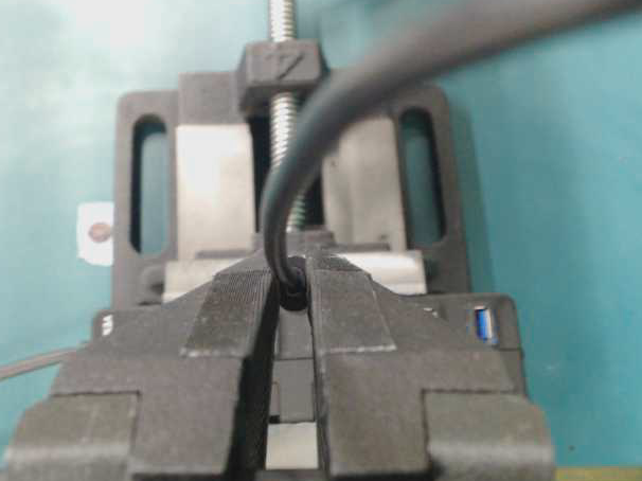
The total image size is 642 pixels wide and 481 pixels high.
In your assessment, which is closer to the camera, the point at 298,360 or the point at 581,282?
the point at 298,360

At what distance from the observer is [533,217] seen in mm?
336

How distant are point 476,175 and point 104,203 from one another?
0.592 ft

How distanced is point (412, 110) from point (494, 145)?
0.045 meters

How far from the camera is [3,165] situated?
327mm

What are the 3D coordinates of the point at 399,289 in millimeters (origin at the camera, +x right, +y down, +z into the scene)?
(30, 19, 266)

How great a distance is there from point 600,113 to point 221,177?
19.6 cm

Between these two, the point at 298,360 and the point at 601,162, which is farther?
the point at 601,162

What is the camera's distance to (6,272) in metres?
0.313

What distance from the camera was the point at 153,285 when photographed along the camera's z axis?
11.78 inches

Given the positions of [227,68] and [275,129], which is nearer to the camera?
[275,129]

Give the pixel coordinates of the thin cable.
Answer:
(288, 199)

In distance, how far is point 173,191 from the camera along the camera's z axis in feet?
1.040

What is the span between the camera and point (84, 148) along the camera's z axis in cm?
33.2

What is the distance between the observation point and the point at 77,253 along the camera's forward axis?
317 millimetres

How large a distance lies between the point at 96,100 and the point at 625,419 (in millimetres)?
292

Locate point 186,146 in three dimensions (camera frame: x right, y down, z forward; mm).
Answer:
(-59, -42, 304)

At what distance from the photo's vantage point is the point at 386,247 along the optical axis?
0.898 ft
